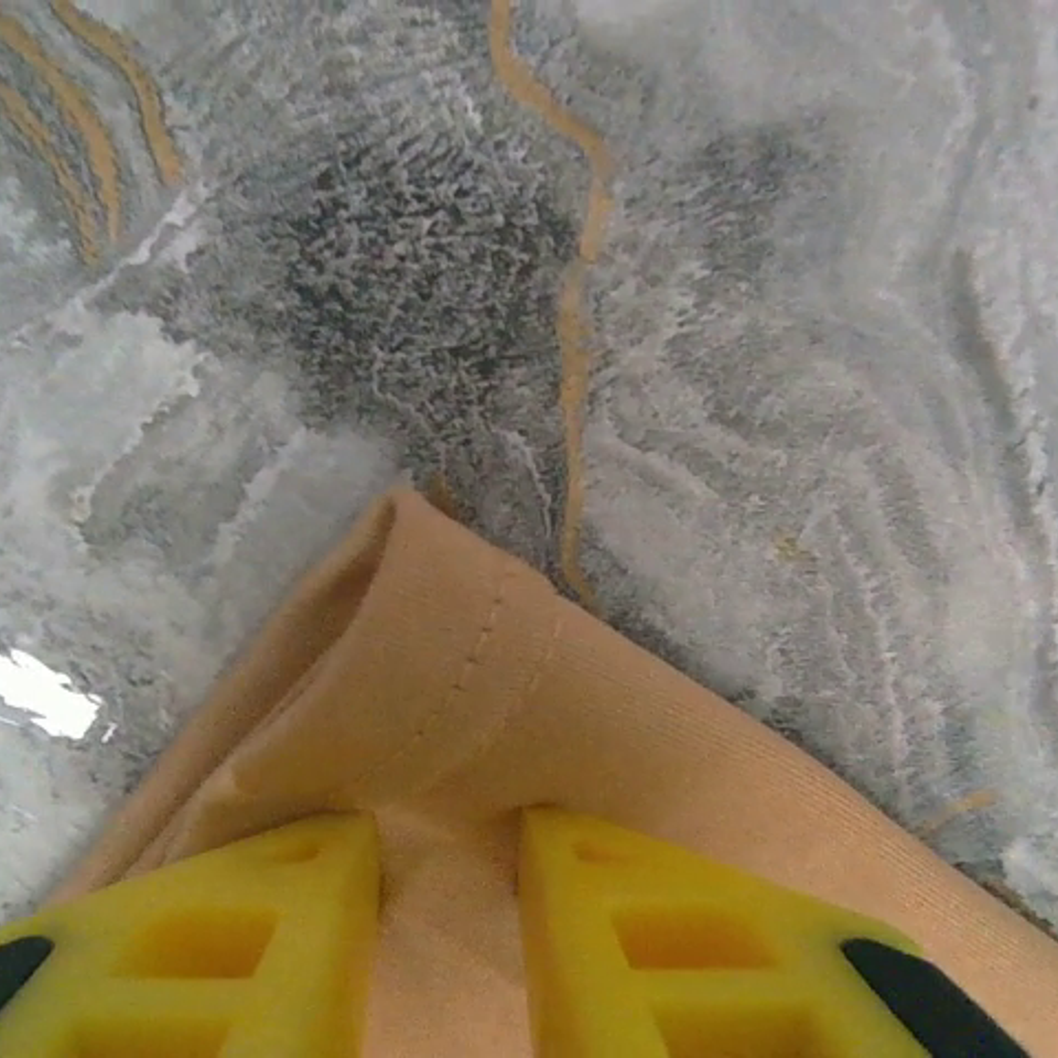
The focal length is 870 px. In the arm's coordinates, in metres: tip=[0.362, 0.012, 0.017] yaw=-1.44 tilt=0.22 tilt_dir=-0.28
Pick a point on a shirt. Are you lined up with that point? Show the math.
Shirt: pixel (468, 682)
Where the gripper would land: (443, 855)
Offset right in the image ≈ 0.002 m
Offset up in the image ≈ 0.023 m
Image right, in the arm's axes = (cos(yaw), sin(yaw)) = (cos(-1.44), sin(-1.44)) = (0.130, -0.991)
Image up, in the arm's axes = (-sin(yaw), cos(yaw)) = (0.991, 0.130)
Move = offset right · image right + offset up · image up = 0.002 · (0.130, -0.991) + 0.023 · (0.991, 0.130) = (0.023, 0.001) m
Goal = tip + move = (0.362, 0.012) + (0.023, 0.001) = (0.385, 0.013) m
Length of the move = √(0.023² + 0.001²) = 0.023 m
Lined up (within 0.02 m)? 0.023 ≥ 0.02, so no
